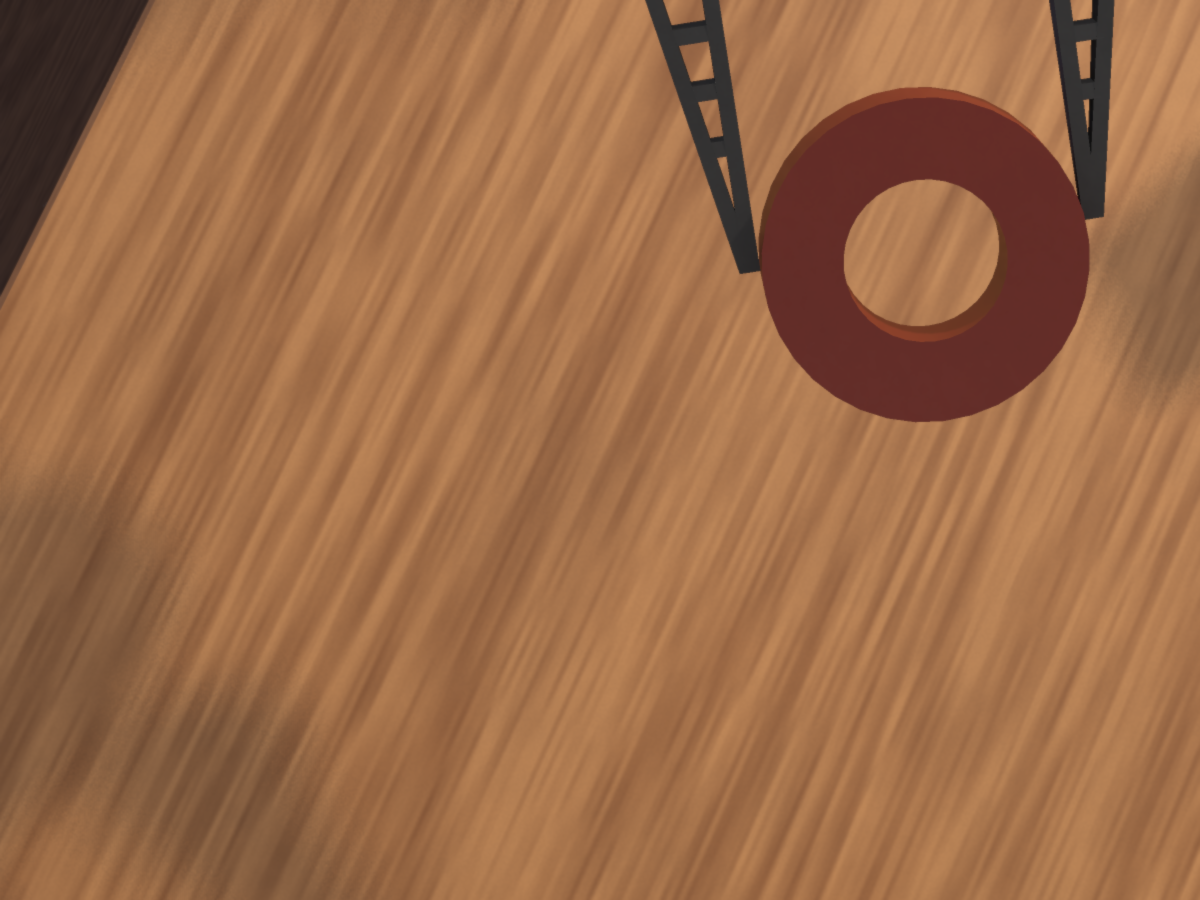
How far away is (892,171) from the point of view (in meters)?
0.834

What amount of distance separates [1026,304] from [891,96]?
0.048 metres

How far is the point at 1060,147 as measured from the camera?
1.039 metres

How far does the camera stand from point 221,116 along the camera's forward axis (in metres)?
1.040

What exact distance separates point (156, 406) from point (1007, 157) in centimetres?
26.7

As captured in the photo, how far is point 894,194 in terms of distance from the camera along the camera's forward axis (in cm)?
103.6

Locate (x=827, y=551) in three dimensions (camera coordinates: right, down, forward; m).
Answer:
(0.054, 0.024, 1.013)

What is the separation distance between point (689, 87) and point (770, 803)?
0.734ft

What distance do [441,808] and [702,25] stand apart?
0.240 m

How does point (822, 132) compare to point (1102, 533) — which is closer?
point (822, 132)

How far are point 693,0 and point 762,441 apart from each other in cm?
11.2

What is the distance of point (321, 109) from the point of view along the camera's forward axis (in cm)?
104.1

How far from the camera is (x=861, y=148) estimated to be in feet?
2.735

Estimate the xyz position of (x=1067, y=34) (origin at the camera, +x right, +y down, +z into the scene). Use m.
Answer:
(0.091, -0.081, 0.834)

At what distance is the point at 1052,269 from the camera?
838mm

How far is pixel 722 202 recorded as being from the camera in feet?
2.762

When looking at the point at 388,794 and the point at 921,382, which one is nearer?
the point at 921,382

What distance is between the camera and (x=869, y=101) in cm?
84.2

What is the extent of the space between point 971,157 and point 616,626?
0.694 feet

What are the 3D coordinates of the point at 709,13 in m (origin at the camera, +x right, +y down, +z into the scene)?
(0.021, -0.084, 0.832)
